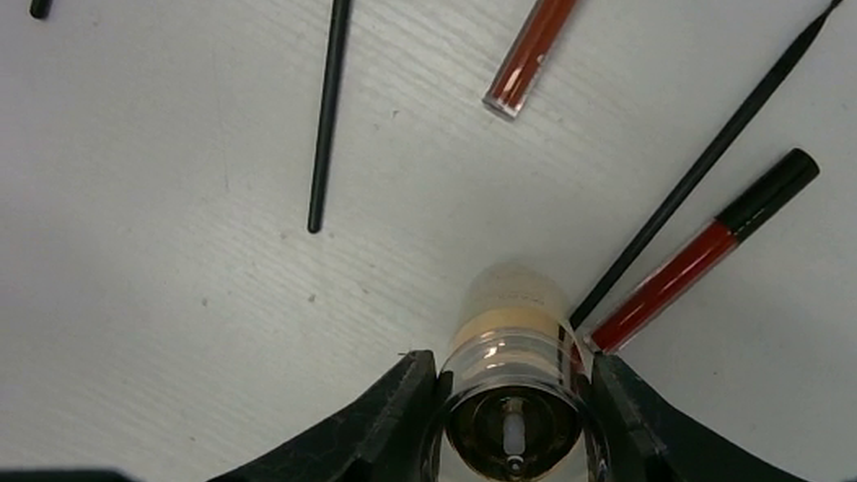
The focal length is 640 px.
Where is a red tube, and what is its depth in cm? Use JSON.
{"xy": [699, 251], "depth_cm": 22.9}
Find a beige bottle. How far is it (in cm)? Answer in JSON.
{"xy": [515, 433], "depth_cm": 12.2}
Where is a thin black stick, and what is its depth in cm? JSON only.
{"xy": [706, 166], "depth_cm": 23.0}
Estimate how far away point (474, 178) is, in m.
0.23
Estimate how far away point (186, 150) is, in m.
0.22
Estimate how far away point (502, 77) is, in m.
0.22
